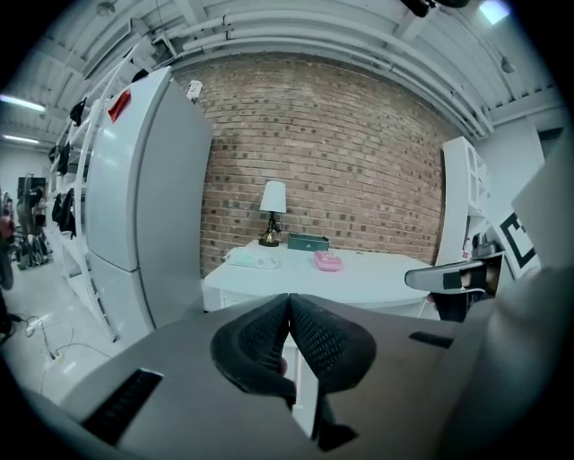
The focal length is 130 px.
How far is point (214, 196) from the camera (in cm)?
91.7
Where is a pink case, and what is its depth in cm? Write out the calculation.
Position in the image: (326, 260)
Opposite edges: (315, 261), (342, 261)
Size in pixels = 342 - 315 = 27 px
Real size ~ 11.1 cm
Depth = focal length * real size / size in pixels = 130 * 11.1 / 27 = 53.4 cm
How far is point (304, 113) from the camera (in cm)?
86.3
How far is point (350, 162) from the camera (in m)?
0.913
